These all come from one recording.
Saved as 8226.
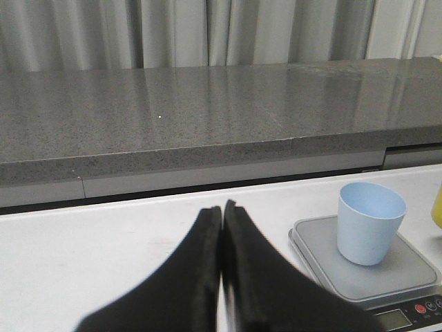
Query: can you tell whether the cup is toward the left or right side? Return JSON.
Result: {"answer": "right"}
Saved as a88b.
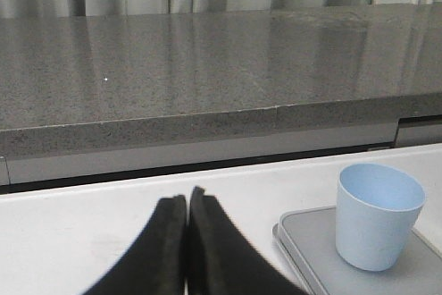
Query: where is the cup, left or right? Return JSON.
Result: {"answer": "right"}
